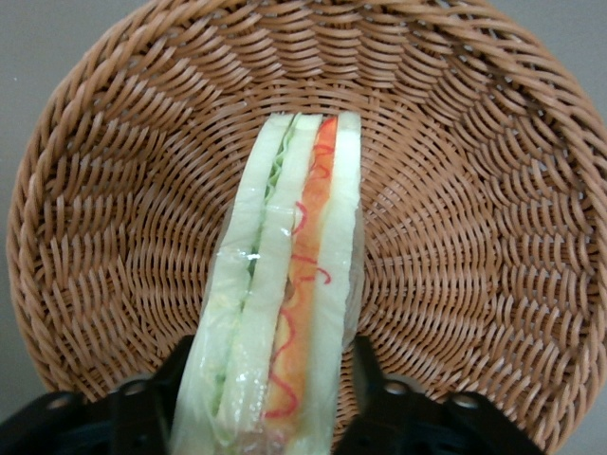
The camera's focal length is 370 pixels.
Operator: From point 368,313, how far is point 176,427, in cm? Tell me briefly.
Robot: My estimate is 13.6 cm.
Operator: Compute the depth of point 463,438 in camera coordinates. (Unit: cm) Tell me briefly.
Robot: Estimated at 9.5 cm.
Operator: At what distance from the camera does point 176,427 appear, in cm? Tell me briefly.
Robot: 10.8 cm from the camera.
